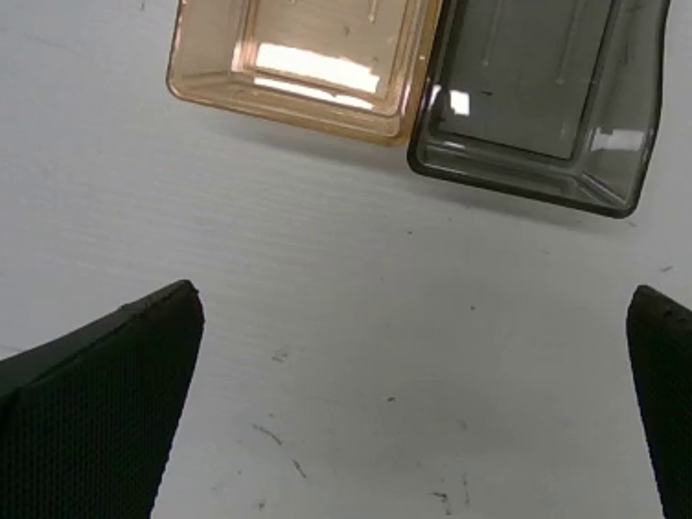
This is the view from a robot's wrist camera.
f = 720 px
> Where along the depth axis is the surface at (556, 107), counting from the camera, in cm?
29.0 centimetres
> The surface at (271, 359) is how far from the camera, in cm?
33.2 centimetres
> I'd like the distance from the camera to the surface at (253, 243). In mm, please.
318 millimetres
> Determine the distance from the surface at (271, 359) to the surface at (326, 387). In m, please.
0.028 metres
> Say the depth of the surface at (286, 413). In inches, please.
13.3 inches
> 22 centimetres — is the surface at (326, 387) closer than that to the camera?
Nope
